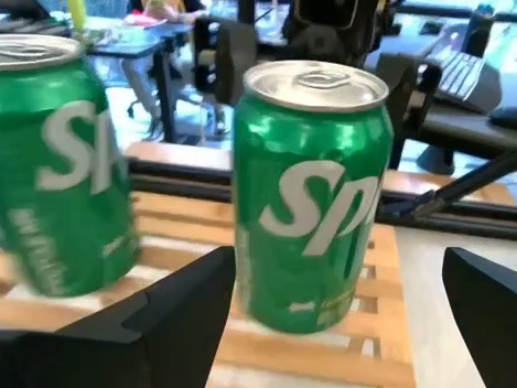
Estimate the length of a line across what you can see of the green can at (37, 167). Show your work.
Real span: about 12.4 cm
Edges: (2, 35), (71, 296)
Span in pixels = sqrt((71 - 2)^2 + (296 - 35)^2) = 270 px
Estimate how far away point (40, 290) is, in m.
0.18
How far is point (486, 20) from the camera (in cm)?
199.2
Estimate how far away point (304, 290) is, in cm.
15.5
